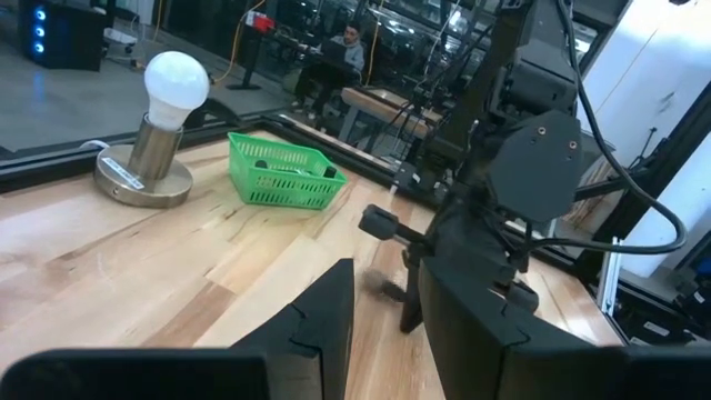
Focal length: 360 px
<question>Is the gap between the camera and pixel [43, 232] smaller than 41 cm?
A. No B. Yes</question>
<answer>B.</answer>
<question>Less than 100 cm from the camera: is that where pixel [28, 29] is?
A. Yes B. No</question>
<answer>B.</answer>
<question>Which is nearer in depth, pixel [54, 190] or pixel [296, 80]?
A. pixel [296, 80] B. pixel [54, 190]</question>
<answer>B.</answer>
<question>does pixel [24, 298] sit further than 10 cm away from the lens
A. Yes B. No</question>
<answer>A.</answer>
<question>How far away does pixel [352, 269] sit from the point where this was shot?
A. 4.7 cm B. 41.0 cm C. 19.9 cm D. 9.7 cm</question>
<answer>D.</answer>
<question>Please tell me the depth of pixel [324, 82] as seen from the camera.
A. 313.1 cm B. 884.1 cm C. 442.6 cm D. 625.5 cm</question>
<answer>C.</answer>
